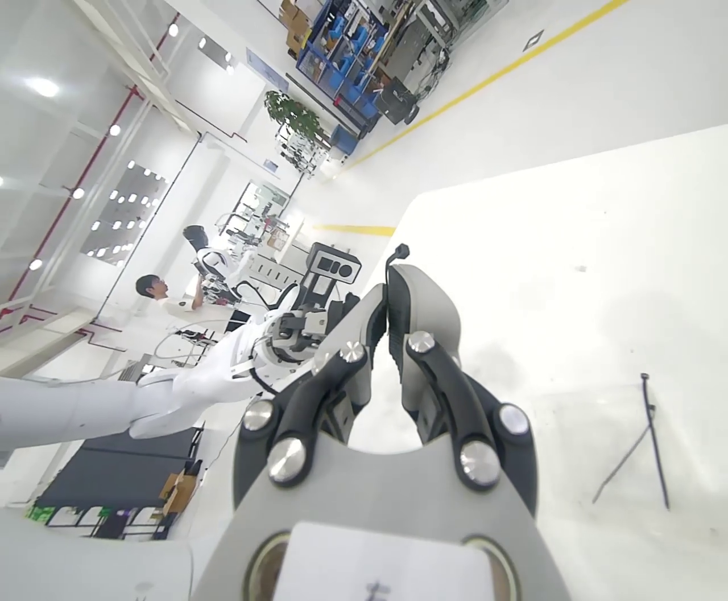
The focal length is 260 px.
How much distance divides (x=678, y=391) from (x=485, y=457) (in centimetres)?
27.2

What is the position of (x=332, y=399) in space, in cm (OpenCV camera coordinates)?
(-1.6, 3.6, 7.7)

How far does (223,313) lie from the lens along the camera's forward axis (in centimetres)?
276.2

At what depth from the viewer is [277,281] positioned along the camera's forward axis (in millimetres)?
3602

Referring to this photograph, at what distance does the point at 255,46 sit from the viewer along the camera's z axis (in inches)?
145.05

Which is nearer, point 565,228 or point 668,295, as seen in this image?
point 668,295

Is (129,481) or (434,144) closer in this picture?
(434,144)

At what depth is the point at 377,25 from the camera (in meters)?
3.435

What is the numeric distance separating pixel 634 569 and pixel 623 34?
204.9 cm

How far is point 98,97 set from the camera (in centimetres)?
454.0

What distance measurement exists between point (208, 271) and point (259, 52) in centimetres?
345.8

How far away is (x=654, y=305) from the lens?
247 millimetres

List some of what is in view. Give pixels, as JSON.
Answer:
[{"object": "loose ties", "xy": [653, 437]}, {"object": "thin black zip tie", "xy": [401, 251]}]

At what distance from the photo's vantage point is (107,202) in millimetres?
5207

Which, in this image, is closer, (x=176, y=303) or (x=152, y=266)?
(x=176, y=303)

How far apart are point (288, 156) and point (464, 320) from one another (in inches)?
254.62

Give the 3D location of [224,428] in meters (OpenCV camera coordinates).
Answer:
(-2.294, 2.094, 3.612)

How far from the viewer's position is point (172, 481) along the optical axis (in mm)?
3572
